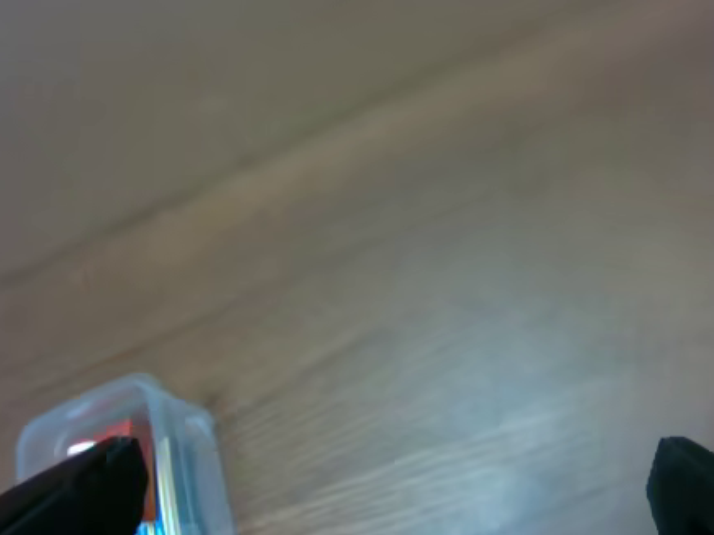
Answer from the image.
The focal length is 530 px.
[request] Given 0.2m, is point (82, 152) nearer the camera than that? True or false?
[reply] false
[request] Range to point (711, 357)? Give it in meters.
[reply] roughly 0.397m
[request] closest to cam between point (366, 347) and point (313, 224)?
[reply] point (366, 347)
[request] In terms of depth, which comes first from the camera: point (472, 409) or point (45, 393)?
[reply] point (472, 409)
